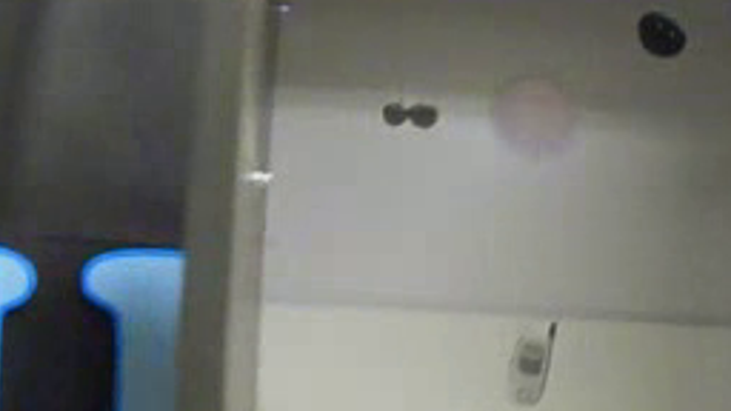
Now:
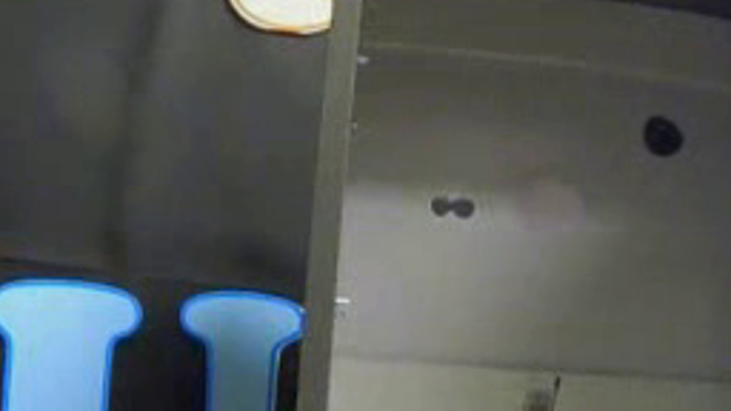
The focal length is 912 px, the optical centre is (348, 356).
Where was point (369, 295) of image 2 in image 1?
[312, 225]
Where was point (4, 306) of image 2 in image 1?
out of view
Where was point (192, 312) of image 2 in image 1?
[96, 275]
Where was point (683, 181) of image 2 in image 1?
[689, 87]
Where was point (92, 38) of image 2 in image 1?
out of view
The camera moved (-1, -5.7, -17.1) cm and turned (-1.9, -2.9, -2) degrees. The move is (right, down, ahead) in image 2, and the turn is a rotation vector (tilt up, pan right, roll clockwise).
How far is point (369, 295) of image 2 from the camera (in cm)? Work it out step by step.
Same point in image 1: (312, 225)
Lens distortion: too large to triangulate
Estimated depth ≈ 76.1 cm
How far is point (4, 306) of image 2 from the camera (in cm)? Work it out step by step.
Same point in image 1: out of view, so can't triangulate
Estimated depth ≈ 86.0 cm
